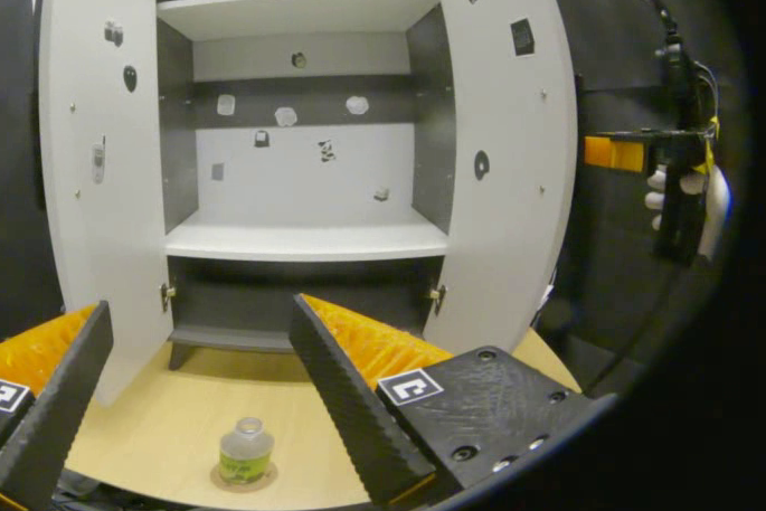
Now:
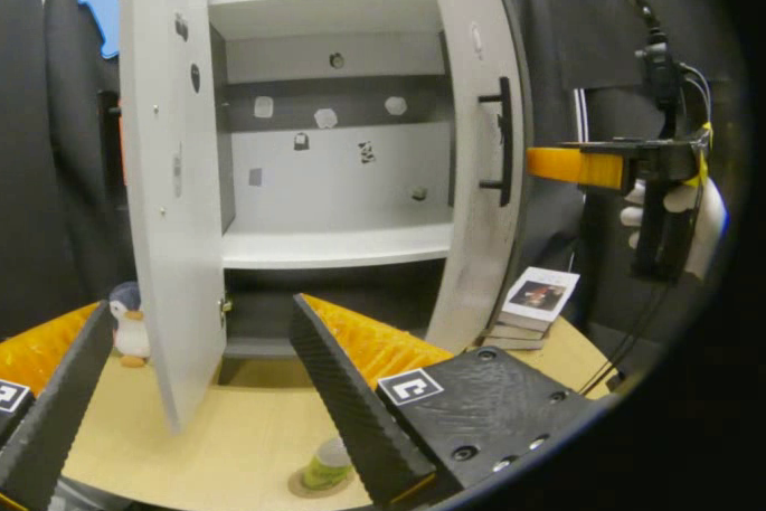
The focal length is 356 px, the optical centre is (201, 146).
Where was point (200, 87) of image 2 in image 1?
[137, 87]
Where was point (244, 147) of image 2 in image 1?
[206, 142]
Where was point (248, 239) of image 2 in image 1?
[209, 231]
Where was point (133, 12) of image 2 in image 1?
[52, 23]
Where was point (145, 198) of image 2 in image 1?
[56, 181]
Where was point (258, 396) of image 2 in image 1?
[205, 383]
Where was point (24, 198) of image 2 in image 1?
[10, 187]
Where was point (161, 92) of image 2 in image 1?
[80, 92]
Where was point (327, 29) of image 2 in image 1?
[288, 29]
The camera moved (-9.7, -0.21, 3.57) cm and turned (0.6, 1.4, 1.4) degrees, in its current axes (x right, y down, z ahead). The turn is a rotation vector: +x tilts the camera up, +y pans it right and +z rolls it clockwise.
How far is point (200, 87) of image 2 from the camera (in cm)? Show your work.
Same point in image 1: (137, 87)
Lens distortion: too large to triangulate
Depth ≈ 43.0 cm
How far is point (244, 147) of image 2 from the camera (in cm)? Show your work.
Same point in image 1: (206, 142)
Lens distortion: small
Corrected for the turn = (206, 142) rotated by (-0.6, -1.4, -1.4) degrees = (197, 146)
Parallax in x = 197 - 244 = -47 px
Pixels from centre = 197 - 201 = -4 px
Depth = (focal length × move right - pixels from centre × move ahead) / parallax = (356 × (-9.7) - (-4) × 3.57) / (-47) = (-3453.2 - (-14.28)) / (-47) = -3438.92 / (-47) = 73.2 cm
